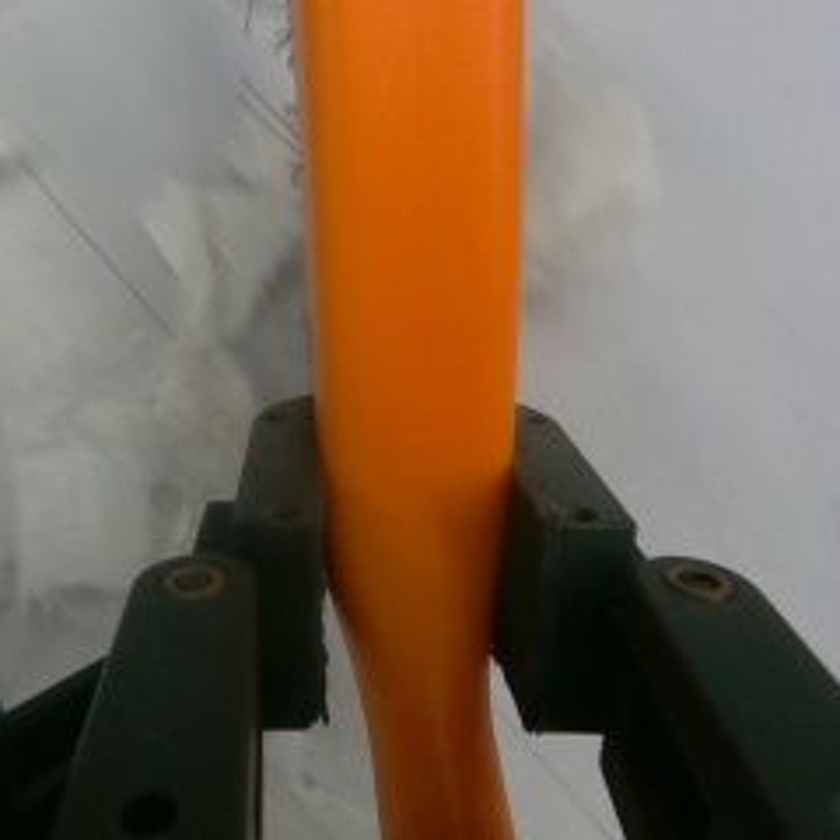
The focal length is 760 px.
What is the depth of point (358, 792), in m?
0.149
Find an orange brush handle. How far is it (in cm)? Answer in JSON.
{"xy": [411, 61], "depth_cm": 7.3}
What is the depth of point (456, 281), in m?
0.078
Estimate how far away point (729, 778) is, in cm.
5.2
